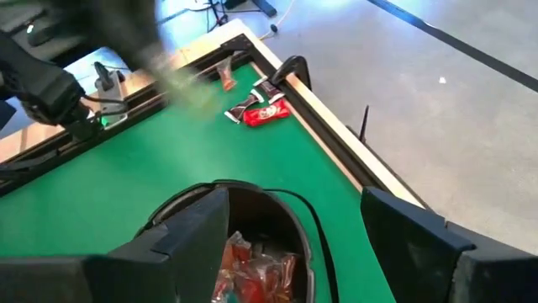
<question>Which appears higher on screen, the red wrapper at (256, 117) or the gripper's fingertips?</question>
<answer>the red wrapper at (256, 117)</answer>
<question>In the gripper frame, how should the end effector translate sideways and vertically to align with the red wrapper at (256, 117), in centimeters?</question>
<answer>4.0 left, then 5.5 down</answer>
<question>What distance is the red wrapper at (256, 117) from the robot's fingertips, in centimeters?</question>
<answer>37.7</answer>
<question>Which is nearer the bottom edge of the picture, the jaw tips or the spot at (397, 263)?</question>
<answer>the spot at (397, 263)</answer>
